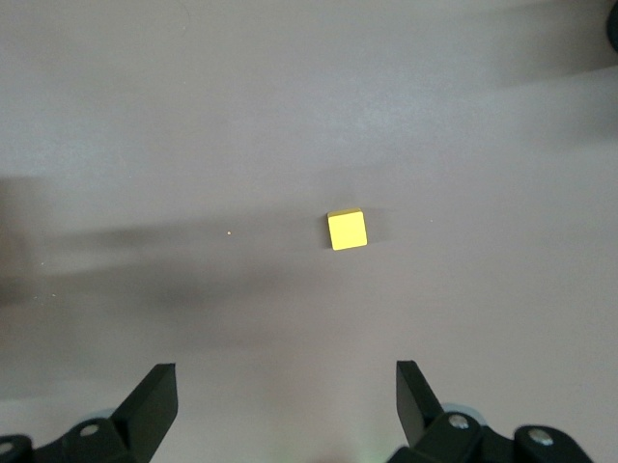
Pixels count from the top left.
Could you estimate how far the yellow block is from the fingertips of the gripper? 38 centimetres
